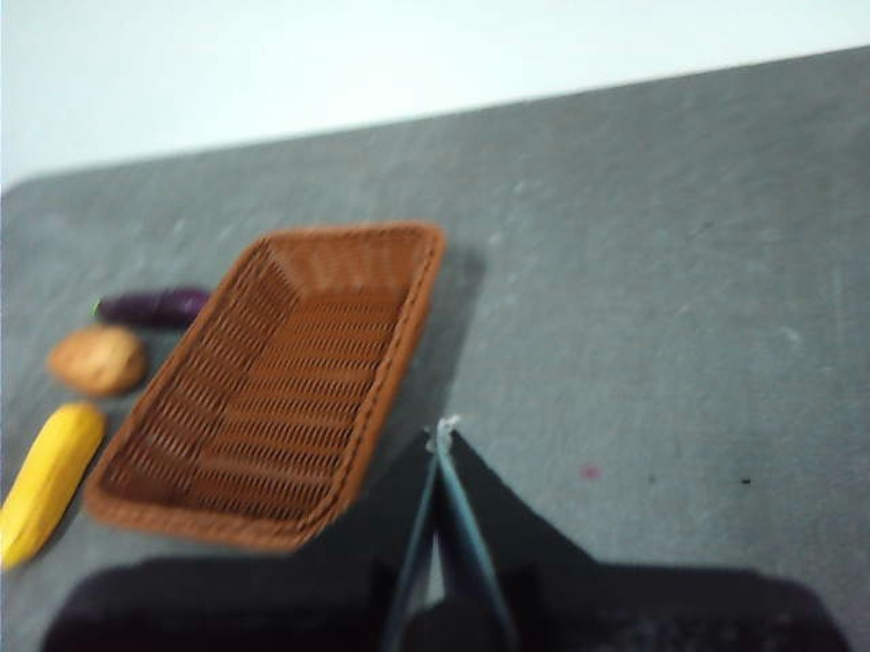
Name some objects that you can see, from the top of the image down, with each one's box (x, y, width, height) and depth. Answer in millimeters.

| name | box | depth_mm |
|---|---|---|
| brown plastic basket | [86, 221, 359, 329] | 464 |
| purple eggplant | [94, 287, 117, 42] | 559 |
| yellow corn cob | [0, 402, 105, 167] | 450 |

